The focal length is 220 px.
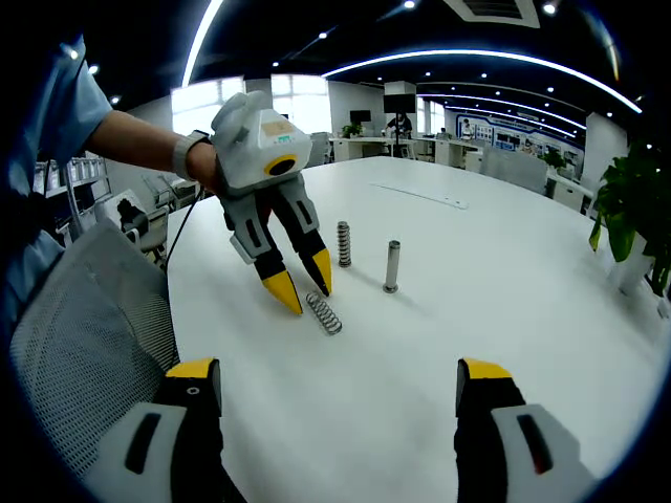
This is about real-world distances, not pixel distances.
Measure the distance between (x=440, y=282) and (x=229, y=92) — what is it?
516.4 cm

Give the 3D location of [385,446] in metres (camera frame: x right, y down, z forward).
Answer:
(0.031, 0.128, 0.109)

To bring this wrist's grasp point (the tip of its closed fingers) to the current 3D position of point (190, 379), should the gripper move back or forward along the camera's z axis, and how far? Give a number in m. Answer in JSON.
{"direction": "back", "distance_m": 0.051}

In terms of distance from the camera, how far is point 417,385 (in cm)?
14.8

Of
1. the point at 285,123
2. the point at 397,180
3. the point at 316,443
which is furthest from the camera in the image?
the point at 397,180

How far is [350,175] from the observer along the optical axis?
0.763m

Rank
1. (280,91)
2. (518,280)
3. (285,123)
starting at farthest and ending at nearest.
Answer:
1. (280,91)
2. (518,280)
3. (285,123)

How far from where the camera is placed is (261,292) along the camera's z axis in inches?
10.07

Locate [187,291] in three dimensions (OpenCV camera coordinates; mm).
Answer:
(-217, 45, 260)

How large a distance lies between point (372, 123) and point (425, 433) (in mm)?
6610

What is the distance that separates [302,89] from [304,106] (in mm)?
462

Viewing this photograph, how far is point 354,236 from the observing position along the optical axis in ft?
1.192

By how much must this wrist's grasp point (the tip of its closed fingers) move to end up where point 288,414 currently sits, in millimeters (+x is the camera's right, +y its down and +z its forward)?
(-42, 54, 9)

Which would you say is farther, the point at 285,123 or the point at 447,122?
the point at 447,122

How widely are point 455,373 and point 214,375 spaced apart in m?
0.177

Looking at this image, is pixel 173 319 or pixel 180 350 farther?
pixel 173 319

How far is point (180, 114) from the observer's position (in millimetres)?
2777

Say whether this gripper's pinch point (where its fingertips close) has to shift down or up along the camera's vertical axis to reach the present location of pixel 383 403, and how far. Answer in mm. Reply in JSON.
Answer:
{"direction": "down", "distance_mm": 46}

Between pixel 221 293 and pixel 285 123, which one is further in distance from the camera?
pixel 221 293

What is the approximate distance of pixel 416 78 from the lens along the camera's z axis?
13.116ft

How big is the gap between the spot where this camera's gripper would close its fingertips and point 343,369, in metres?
0.052

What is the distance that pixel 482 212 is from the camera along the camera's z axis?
0.440 metres

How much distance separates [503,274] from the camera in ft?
0.823

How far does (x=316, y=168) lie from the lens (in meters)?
0.939

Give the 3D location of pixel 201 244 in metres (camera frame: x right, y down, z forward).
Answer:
(-0.273, -0.031, 0.379)

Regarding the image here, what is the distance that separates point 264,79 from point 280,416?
5493 mm

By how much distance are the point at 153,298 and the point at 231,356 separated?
220 mm
